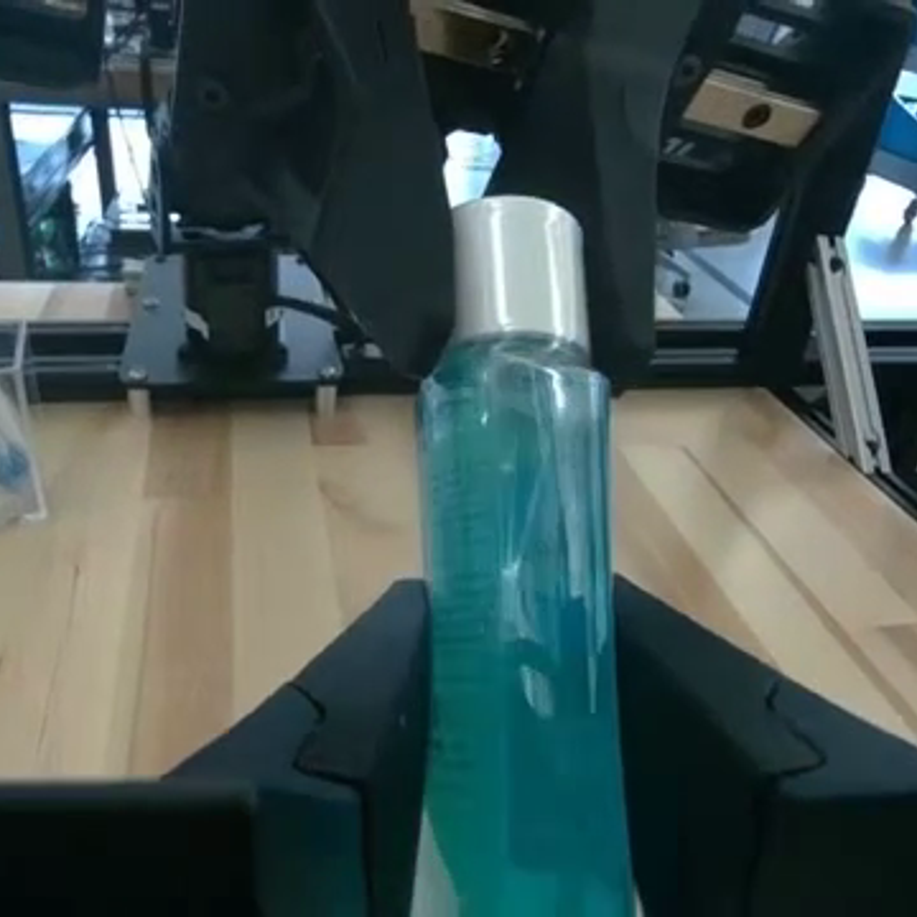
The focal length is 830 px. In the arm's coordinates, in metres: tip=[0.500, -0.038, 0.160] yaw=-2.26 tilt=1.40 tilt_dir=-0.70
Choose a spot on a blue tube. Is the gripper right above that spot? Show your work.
Blue tube: at (515, 587)
Where the gripper would land: (514, 610)
Error right in the image ~ -0.003 m
Error up in the image ~ -0.013 m (measured in the arm's xy plane; from this camera angle, the point appears above the landing spot)
Image right, in the arm's axes = (cos(yaw), sin(yaw)) = (cos(-2.26), sin(-2.26)) = (-0.636, -0.772)
Image up, in the arm's axes = (-sin(yaw), cos(yaw)) = (0.772, -0.636)
Move = error right * image right + error up * image up = -0.003 * (-0.636, -0.772) + (-0.013) * (0.772, -0.636) = (-0.008, 0.011) m
Target = tip + move = (0.500, -0.038) + (-0.008, 0.011) = (0.492, -0.027) m
Distance to move = sqrt((-0.008)**2 + 0.011**2) = 0.014 m
Lined up (within 0.02 m)? 0.014 < 0.02, so yes
